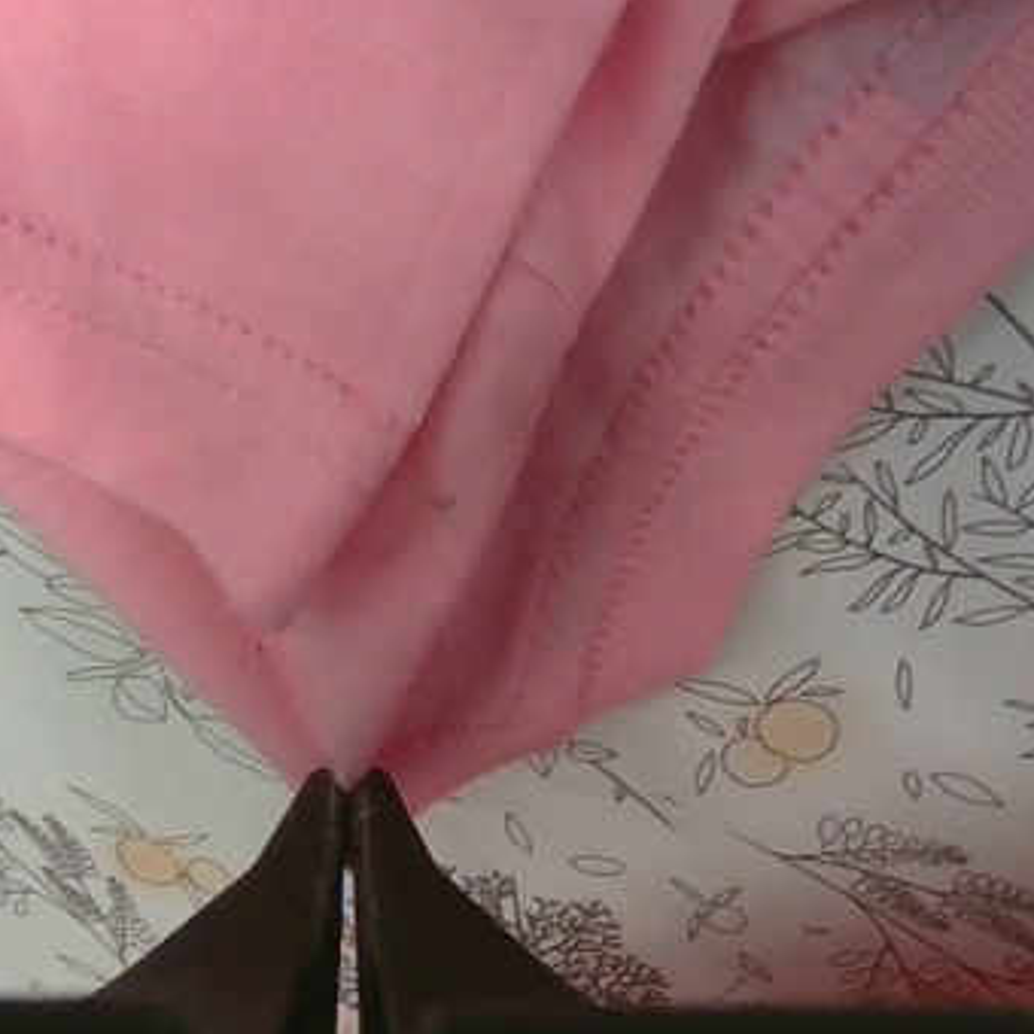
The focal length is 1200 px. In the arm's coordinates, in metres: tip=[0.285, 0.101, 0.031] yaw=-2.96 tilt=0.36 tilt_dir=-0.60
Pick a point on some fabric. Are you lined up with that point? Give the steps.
Fabric: at (415, 336)
Spot straight below the gripper: (388, 698)
Offset right in the picture: about 0.007 m
Offset up in the picture: about 0.060 m
Picture right, in the arm's axes = (cos(yaw), sin(yaw)) = (cos(-2.96), sin(-2.96)) = (-0.984, -0.181)
Picture up, in the arm's axes = (-sin(yaw), cos(yaw)) = (0.181, -0.984)
Move = offset right * picture right + offset up * picture up = 0.007 * (-0.984, -0.181) + 0.060 * (0.181, -0.984) = (0.004, -0.060) m
Target = tip + move = (0.285, 0.101) + (0.004, -0.060) = (0.289, 0.041) m
Length of the move = sqrt(0.004^2 + (-0.060)^2) = 0.060 m
Lined up (within 0.02 m)? 0.060 >= 0.02, so no
